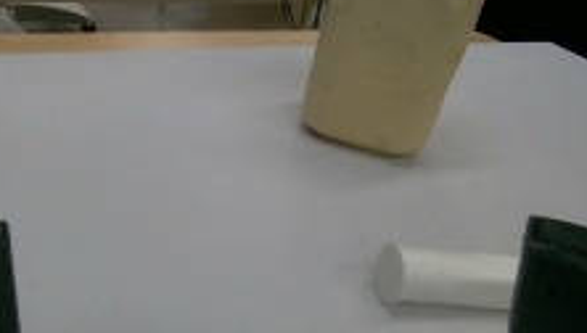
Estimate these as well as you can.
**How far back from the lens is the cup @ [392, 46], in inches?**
13.5 in.

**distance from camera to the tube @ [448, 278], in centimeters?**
25.8 cm.

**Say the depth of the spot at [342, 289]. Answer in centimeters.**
26.4 cm.

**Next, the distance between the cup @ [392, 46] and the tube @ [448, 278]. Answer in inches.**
5.7 in.

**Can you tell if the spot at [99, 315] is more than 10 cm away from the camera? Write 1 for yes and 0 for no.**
1

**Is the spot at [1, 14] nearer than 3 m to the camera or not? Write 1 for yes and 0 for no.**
1

